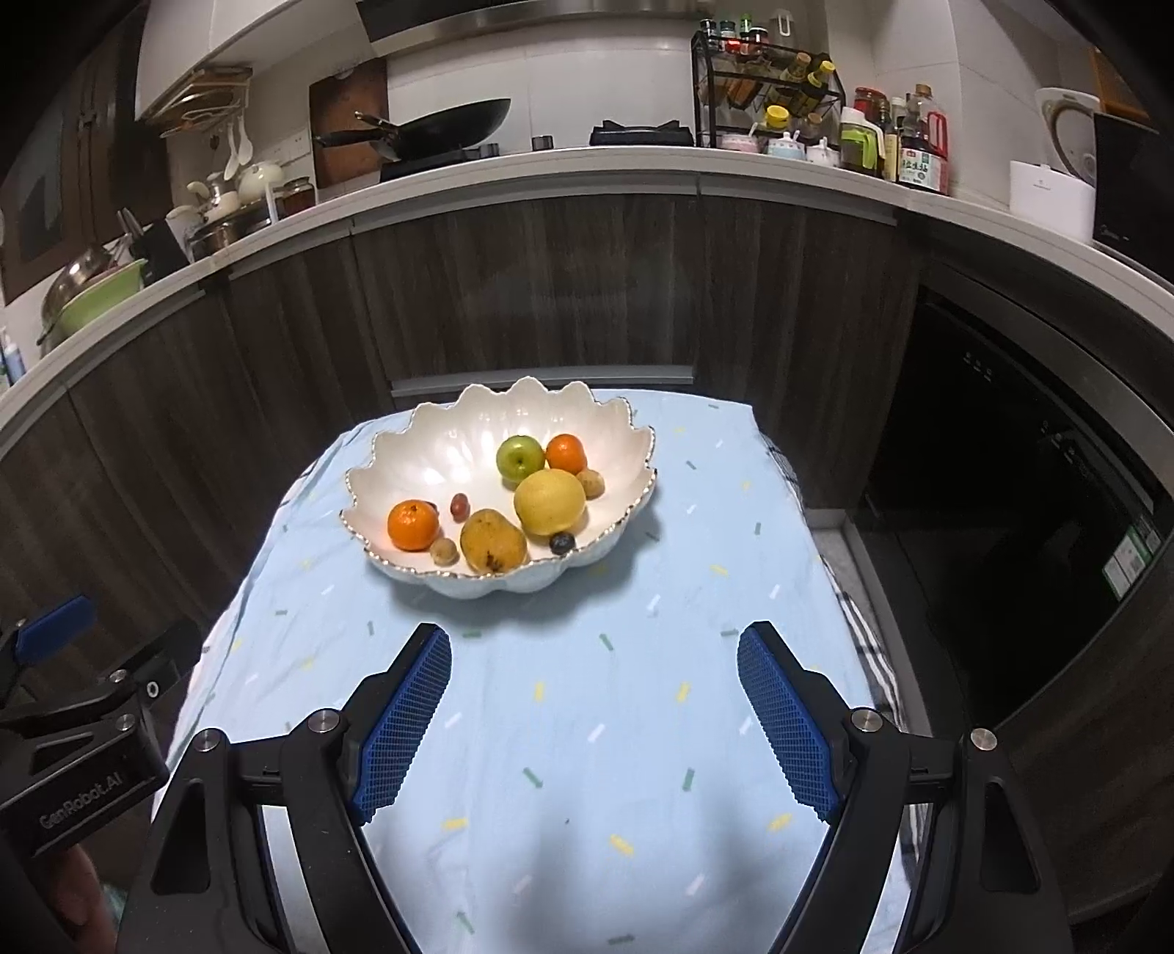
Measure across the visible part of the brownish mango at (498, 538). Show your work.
Actual span ≈ 4.9 cm
Edge pixels: (463, 556), (519, 528)
Apparent span = √((519 - 463)² + (556 - 528)²) = 63 px
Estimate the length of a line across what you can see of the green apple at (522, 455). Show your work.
Actual span ≈ 4.6 cm
Edge pixels: (500, 472), (539, 443)
Apparent span = √((539 - 500)² + (472 - 443)²) = 49 px
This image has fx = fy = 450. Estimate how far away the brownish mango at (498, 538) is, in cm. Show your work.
Depth = focal length · actual span / apparent span = 450 · 4.9 / 63 = 35.0 cm
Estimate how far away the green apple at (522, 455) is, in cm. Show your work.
Depth = focal length · actual span / apparent span = 450 · 4.6 / 49 = 42.2 cm
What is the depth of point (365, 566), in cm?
38.1
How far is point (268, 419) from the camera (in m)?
0.869
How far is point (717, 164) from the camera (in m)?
0.510
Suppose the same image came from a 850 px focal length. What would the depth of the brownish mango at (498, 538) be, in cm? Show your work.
Depth = focal length · actual span / apparent span = 850 · 4.9 / 63 = 66.1 cm
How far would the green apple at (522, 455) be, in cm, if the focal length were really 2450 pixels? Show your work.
Depth = focal length · actual span / apparent span = 2450 · 4.6 / 49 = 230.0 cm
